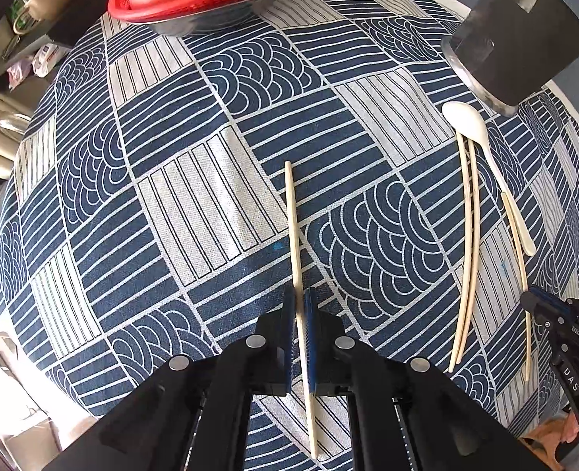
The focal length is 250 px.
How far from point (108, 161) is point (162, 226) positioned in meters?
0.07

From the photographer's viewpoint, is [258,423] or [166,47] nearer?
[258,423]

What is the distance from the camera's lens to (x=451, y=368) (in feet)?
0.41

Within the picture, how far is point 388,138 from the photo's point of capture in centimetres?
14.3

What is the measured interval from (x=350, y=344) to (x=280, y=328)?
0.089 ft

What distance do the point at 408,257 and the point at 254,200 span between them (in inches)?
3.77

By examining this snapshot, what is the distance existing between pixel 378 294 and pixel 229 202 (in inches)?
3.86

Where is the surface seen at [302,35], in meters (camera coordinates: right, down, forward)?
(0.009, -0.165, 0.153)

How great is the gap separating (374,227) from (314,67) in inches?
4.82

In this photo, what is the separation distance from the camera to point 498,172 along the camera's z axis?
0.14 meters

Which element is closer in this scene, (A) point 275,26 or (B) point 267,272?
(B) point 267,272

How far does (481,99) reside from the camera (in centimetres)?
15.7

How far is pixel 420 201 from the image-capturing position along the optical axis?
0.454 feet

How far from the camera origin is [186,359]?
6.8cm

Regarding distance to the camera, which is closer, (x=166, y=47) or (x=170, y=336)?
(x=170, y=336)

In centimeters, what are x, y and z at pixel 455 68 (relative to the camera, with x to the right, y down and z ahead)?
(16.3, -16.6, 15.8)

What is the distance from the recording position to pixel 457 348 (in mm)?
124

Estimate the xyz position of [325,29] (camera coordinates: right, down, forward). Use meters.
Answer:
(0.030, -0.180, 0.156)

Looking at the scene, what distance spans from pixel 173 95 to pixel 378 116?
14.5 cm

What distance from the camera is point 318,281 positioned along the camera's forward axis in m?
0.13

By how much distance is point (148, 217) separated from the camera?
129mm
